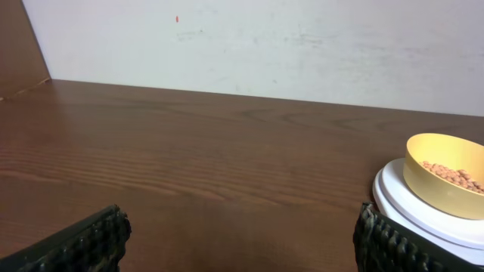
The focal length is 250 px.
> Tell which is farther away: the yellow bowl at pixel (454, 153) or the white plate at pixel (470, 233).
yellow bowl
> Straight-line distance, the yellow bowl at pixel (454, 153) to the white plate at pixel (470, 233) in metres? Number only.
0.108
